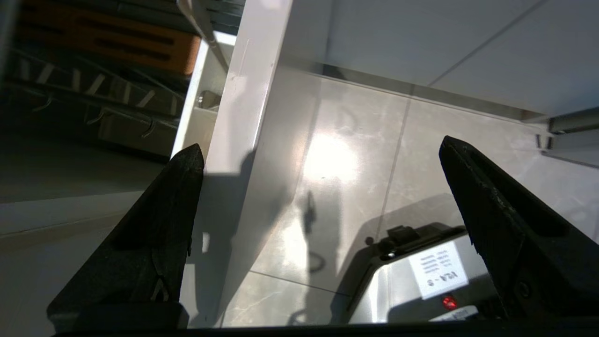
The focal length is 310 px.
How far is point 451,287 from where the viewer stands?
0.613 meters

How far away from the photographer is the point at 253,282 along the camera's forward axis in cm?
86.0

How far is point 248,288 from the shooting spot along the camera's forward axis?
86.2cm

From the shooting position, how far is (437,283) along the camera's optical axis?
0.613m

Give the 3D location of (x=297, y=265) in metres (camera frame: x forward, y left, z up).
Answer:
(0.859, 0.005, -0.258)

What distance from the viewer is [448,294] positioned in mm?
607

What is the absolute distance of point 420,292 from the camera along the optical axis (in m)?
0.620

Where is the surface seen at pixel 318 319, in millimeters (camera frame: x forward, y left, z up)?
(869, -55, -416)

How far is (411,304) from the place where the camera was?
0.622 meters

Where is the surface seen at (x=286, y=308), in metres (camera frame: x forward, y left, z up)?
(0.877, 0.037, -0.388)

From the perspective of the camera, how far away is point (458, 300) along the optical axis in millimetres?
602

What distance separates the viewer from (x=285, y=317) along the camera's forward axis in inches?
34.37
